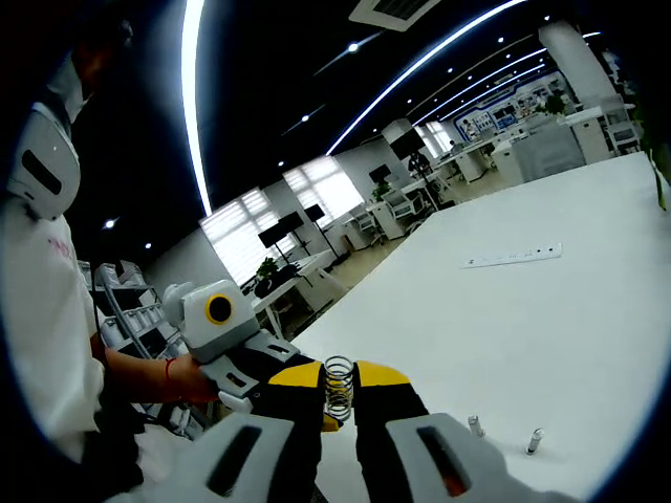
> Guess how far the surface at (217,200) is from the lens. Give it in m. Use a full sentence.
The distance from the camera to the surface at (217,200) is 4.162 m.
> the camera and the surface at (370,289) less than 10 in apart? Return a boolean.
false
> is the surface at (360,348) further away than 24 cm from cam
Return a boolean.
true
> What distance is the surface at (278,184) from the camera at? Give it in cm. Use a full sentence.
From the viewpoint of this photo, the surface at (278,184) is 484.1 cm away.
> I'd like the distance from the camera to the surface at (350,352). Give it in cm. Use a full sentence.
The surface at (350,352) lies at roughly 51.1 cm from the camera.
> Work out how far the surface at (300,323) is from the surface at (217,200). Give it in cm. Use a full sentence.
Measured point to point, the surface at (300,323) and the surface at (217,200) are 323.4 cm apart.
